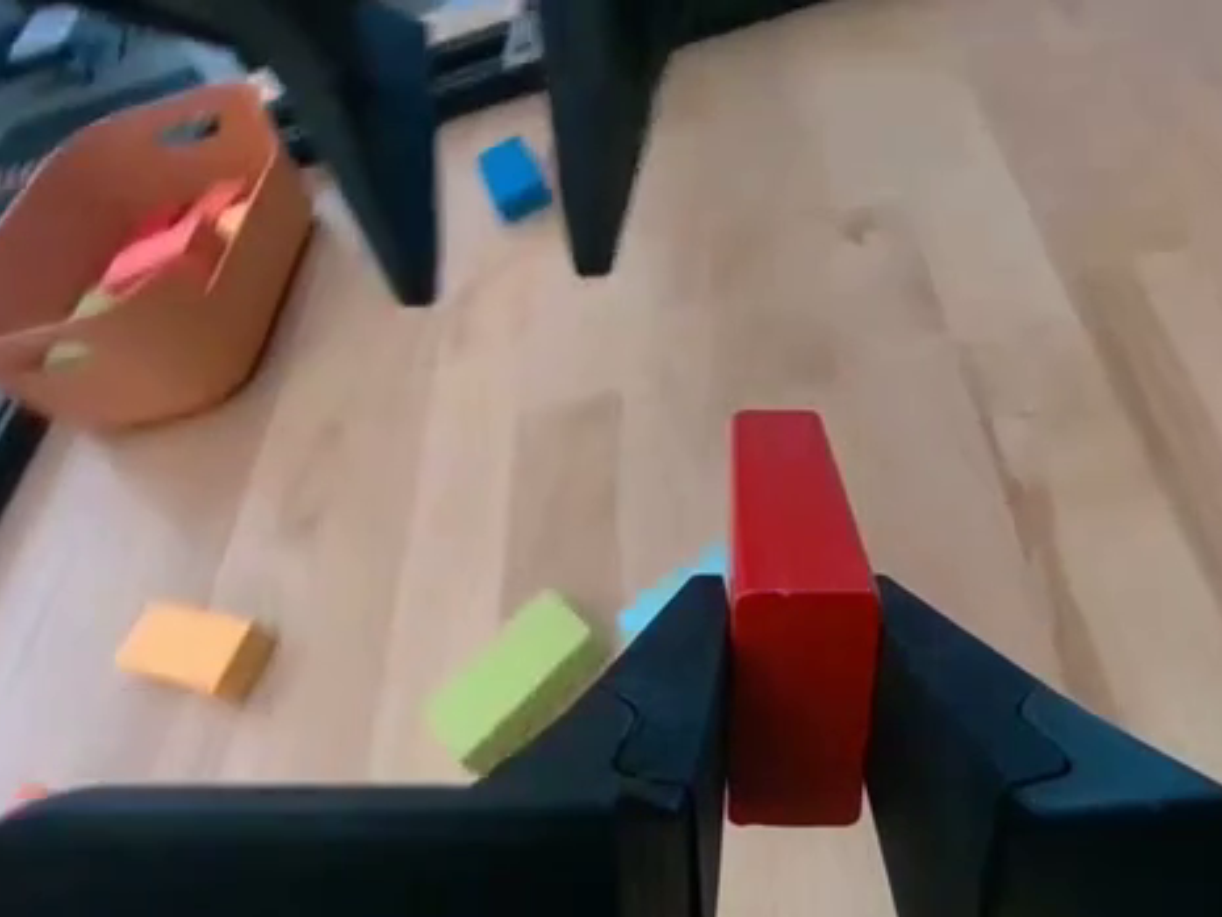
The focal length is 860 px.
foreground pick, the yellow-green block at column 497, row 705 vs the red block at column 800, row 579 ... the red block
